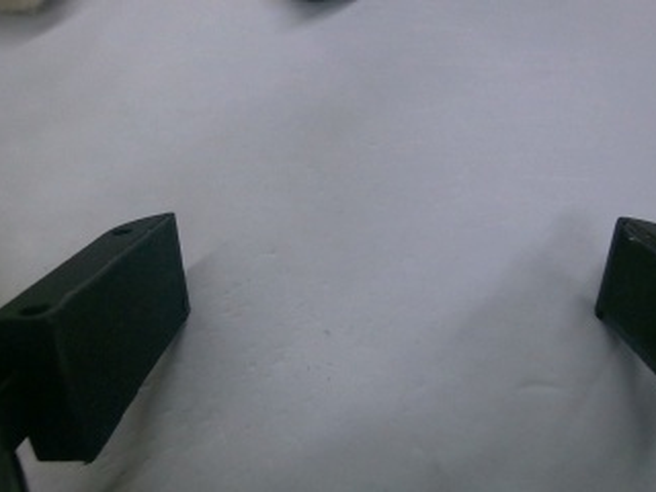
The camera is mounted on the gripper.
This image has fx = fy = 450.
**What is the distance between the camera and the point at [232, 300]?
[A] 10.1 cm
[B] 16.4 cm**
[A] 10.1 cm

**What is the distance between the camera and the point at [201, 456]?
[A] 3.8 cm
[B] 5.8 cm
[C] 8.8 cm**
[C] 8.8 cm

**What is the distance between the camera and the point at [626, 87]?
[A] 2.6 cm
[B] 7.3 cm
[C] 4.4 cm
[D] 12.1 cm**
[D] 12.1 cm

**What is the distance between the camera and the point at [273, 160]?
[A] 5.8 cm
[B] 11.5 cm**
[B] 11.5 cm

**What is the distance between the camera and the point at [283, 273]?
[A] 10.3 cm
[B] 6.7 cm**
[A] 10.3 cm

